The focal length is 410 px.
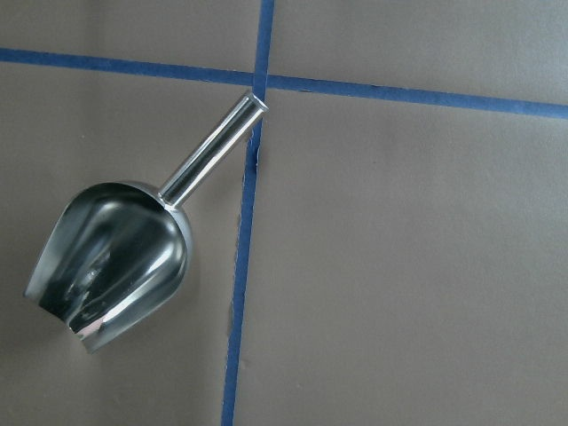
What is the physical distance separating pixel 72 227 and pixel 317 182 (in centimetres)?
18.4

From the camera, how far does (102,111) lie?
318mm

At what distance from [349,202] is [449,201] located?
79 millimetres

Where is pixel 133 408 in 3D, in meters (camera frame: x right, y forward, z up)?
(-0.127, 0.343, -0.165)

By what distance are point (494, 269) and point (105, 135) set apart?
1.072 feet

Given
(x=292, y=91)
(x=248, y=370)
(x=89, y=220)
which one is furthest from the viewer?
(x=248, y=370)

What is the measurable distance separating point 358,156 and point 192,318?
7.34 inches

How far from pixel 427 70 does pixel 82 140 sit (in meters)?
0.273

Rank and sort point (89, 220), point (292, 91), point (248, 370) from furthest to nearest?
point (248, 370)
point (292, 91)
point (89, 220)

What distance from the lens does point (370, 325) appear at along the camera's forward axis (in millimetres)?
335

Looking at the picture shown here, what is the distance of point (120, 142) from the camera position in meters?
0.321

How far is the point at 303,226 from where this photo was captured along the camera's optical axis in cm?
32.7

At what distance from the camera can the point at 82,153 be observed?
1.056 ft

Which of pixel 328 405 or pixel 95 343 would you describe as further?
pixel 328 405

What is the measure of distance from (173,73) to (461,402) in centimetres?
35.4

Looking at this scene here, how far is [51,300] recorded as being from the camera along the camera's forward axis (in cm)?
31.3

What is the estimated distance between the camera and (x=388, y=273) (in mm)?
330

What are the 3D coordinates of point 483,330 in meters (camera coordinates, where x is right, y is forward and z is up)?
(0.162, 0.335, -0.097)

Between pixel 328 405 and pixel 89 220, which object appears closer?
pixel 89 220

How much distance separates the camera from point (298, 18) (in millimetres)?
310

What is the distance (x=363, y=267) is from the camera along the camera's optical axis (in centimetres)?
33.0

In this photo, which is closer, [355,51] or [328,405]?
[355,51]

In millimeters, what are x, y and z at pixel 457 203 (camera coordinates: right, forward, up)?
(136, 324, 6)
